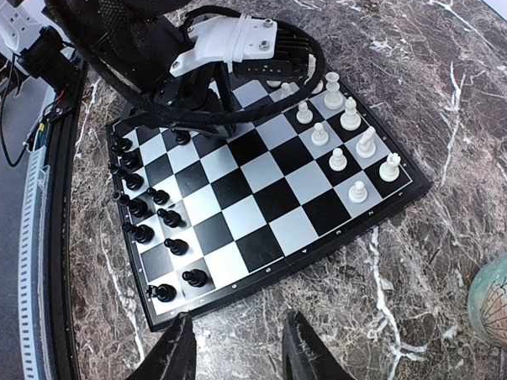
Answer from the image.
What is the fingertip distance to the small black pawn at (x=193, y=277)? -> 14.5 centimeters
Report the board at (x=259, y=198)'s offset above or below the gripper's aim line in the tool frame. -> down 3.9 centimeters
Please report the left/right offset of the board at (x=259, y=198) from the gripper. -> right 1.8 centimeters
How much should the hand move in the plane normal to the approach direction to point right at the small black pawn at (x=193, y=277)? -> left 3.8 centimeters, then down 8.6 centimeters
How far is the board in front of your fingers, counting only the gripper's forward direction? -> 16.1 centimeters
